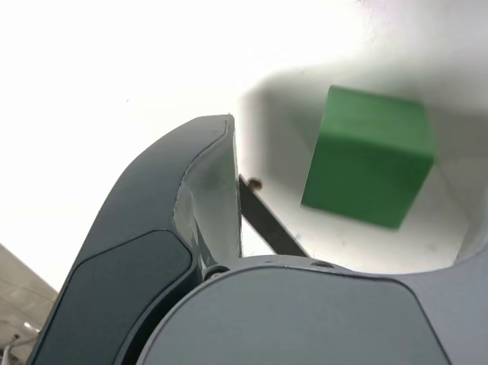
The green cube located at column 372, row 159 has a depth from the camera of 12.5 centimeters.
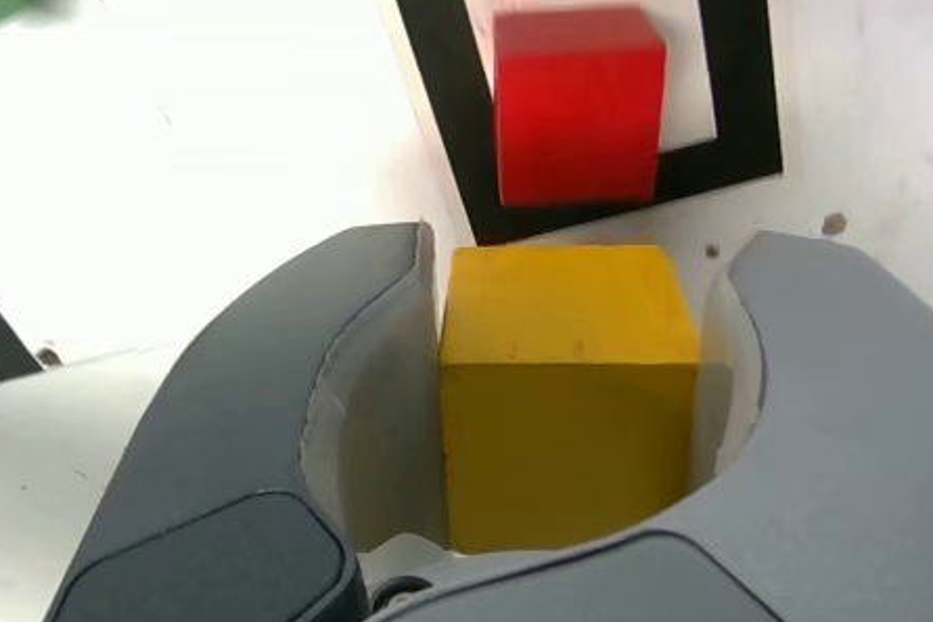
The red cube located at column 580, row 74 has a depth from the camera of 19.6 centimeters.
